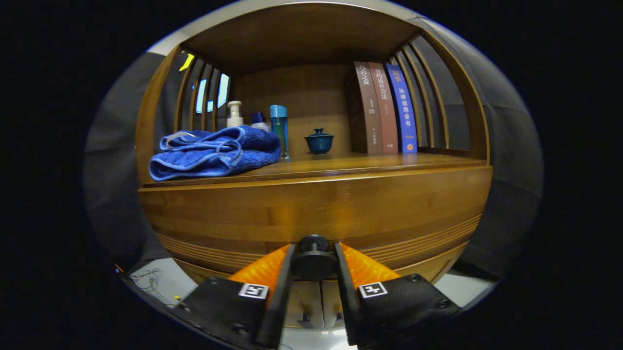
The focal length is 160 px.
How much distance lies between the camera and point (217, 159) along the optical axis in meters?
0.148

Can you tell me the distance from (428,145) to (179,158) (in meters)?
0.456

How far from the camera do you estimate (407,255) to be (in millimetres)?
145

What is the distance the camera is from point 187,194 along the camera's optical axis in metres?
0.132

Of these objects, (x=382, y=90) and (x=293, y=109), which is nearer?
(x=382, y=90)

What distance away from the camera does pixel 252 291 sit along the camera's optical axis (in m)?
0.058

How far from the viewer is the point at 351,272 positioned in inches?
3.54

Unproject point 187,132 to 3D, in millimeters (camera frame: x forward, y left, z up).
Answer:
(198, 222, 98)

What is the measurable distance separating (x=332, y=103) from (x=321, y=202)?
43.1 cm

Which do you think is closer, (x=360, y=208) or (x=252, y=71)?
(x=360, y=208)

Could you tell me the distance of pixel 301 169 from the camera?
160 millimetres

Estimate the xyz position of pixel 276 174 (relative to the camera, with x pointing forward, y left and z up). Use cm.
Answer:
(14.4, 3.6, 0.8)

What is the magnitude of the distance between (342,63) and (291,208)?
572 millimetres

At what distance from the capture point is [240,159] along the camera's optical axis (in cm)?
15.3

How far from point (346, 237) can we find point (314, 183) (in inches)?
2.77

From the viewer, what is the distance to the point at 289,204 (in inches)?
5.39
